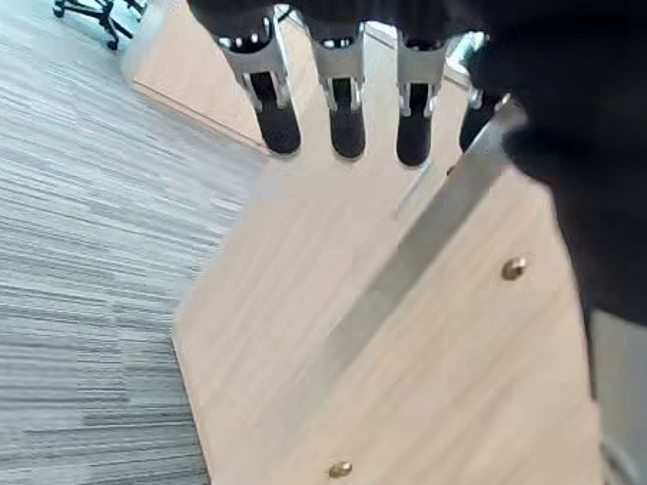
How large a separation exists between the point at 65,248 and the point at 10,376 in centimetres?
37.2

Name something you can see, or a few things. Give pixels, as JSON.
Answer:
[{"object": "wooden cabinet door", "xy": [440, 408]}]

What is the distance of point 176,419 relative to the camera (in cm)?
81.8

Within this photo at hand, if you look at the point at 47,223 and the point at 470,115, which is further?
the point at 47,223

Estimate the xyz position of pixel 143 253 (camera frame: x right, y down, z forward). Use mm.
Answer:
(-443, 29, 1156)

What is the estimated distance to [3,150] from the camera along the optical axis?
1242 millimetres

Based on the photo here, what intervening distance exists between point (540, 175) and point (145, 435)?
2.766 ft

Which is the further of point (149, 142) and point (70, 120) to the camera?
point (149, 142)

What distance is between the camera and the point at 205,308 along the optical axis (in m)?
0.917

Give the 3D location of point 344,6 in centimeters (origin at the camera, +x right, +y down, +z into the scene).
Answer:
(0.4, -4.1, 7.7)

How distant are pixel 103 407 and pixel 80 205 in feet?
2.022

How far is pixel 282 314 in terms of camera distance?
28.83 inches

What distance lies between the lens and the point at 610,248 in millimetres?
59

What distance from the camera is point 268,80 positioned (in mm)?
142

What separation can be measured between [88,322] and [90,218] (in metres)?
0.363

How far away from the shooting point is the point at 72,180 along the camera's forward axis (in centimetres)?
127.7

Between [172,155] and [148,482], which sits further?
[172,155]

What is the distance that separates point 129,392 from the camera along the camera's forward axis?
826mm
